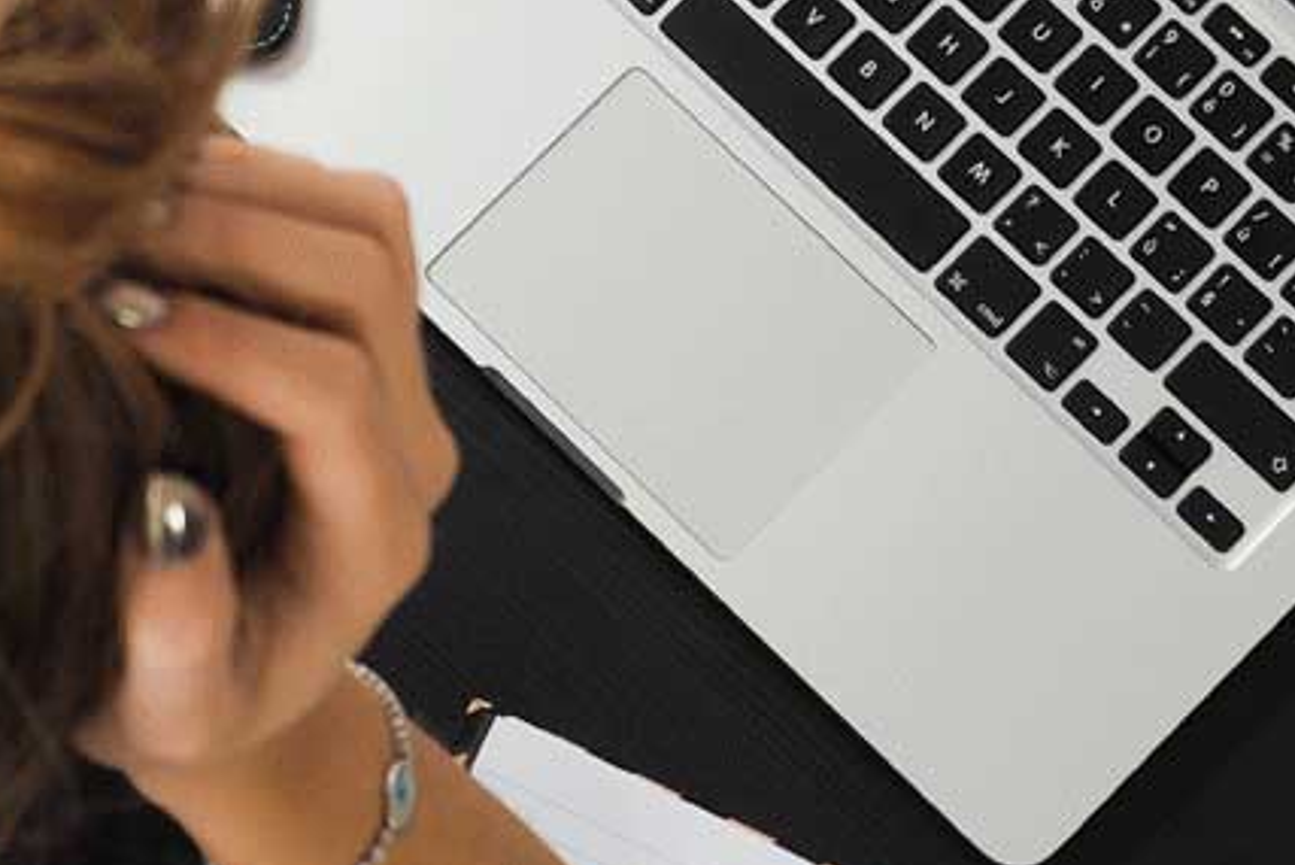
Query: The keyboard key at x=814, y=128 length? Give it in cm.
Result: 9.4 cm
Query: For my lab report, what is the width of the trackpad at x=680, y=314? Give it in cm.
Result: 10.6 cm
